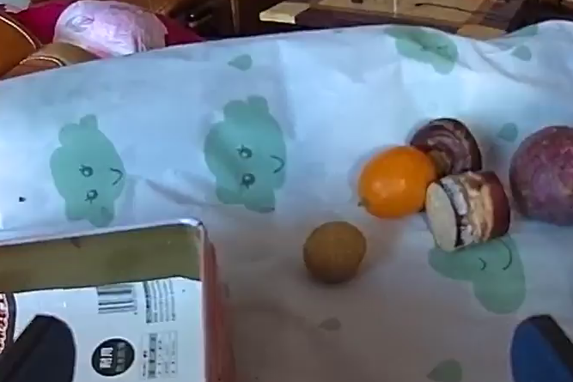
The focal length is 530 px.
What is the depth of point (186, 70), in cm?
29.1
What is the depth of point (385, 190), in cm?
24.8
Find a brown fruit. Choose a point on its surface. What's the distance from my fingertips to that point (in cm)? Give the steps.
Where the fingertips would meet: at (290, 307), depth ≈ 13.1 cm
Brown fruit: at (337, 248), depth ≈ 22.0 cm
Forward = object depth - fingertip depth = 22.0 - 13.1 = 8.9 cm
Right of the fingertips ≈ 2.0 cm
Down from the fingertips ≈ -0.2 cm
Total distance = sqrt(forward^2 + right^2 + down^2) = sqrt(8.9^2 + 2.0^2 + (-0.2)^2) = 9.1 cm
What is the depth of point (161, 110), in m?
0.280
